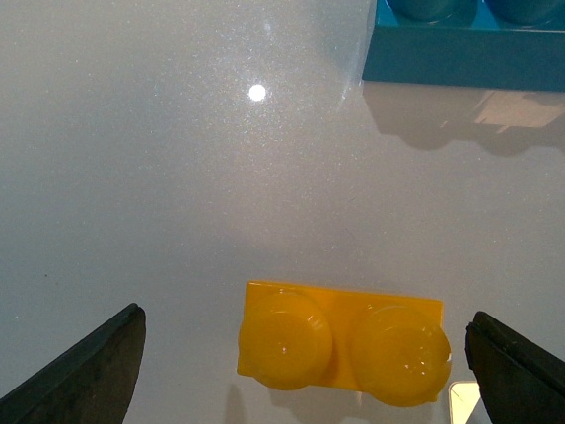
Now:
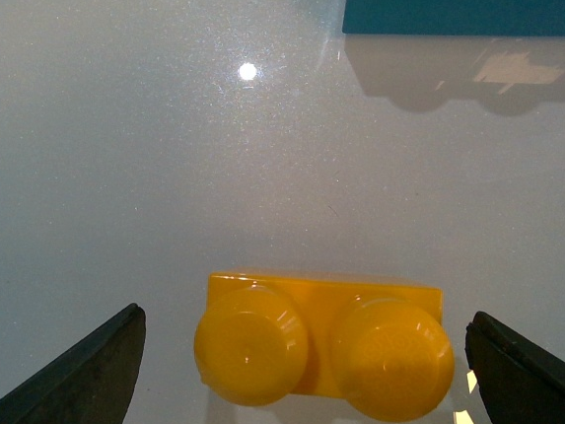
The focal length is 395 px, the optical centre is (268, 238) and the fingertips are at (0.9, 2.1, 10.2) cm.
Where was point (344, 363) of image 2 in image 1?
[362, 356]
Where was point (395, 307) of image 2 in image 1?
[404, 313]
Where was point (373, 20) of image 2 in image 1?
[389, 69]
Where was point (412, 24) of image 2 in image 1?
[422, 75]
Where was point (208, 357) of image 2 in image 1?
[250, 347]
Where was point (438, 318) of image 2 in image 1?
[439, 324]
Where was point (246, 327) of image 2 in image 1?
[282, 324]
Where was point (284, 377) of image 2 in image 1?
[313, 366]
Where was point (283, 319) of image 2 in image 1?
[312, 320]
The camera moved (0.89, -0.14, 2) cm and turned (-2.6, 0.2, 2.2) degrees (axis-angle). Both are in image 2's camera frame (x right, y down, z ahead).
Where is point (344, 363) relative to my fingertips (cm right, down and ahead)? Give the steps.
Same point in image 1: (362, 356)
Lens distortion: small
With the camera's turn undone = (362, 356) rotated by (2.6, -0.2, -2.2) degrees = (363, 333)
Shift in y = 333 − 363 = -30 px
Pixels from centre = 333 − 238 = 95 px
Depth = (focal length × move down − pixels from centre × move ahead) ÷ shift = (395 × (-0.14) − 95 × 2) ÷ (-30) = (-55.3 − 190) ÷ (-30) = -245.3 ÷ (-30) = 8.2 cm
Right of the camera = (x − centre x) × depth ÷ focal length = (344 − 268) × 8.2 ÷ 395 = 1.6 cm
Down from the camera = (y − centre y) × depth ÷ focal length = (363 − 238) × 8.2 ÷ 395 = 2.6 cm
From the fingertips = (right, down, depth) − fingertips = (1.6, 2.6, 8.2) − (0.9, 2.1, 10.2) = (0.7, 0.5, -2.0) cm
Between the fingers? yes
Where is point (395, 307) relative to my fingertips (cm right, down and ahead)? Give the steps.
Same point in image 1: (404, 313)
Lens distortion: small
With the camera's turn undone = (404, 313) rotated by (2.6, -0.2, -2.2) degrees = (404, 289)
Shift in y = 289 − 307 = -18 px
Pixels from centre = 289 − 238 = 51 px
Depth = (focal length × move down − pixels from centre × move ahead) ÷ shift = (395 × (-0.14) − 51 × 2) ÷ (-18) = (-55.3 − 102) ÷ (-18) = -157.3 ÷ (-18) = 8.7 cm
Right of the camera = (x − centre x) × depth ÷ focal length = (395 − 268) × 8.7 ÷ 395 = 2.8 cm
Down from the camera = (y − centre y) × depth ÷ focal length = (307 − 238) × 8.7 ÷ 395 = 1.5 cm
From the fingertips = (right, down, depth) − fingertips = (2.8, 1.5, 8.7) − (0.9, 2.1, 10.2) = (1.9, -0.6, -1.5) cm
Between the fingers? maybe
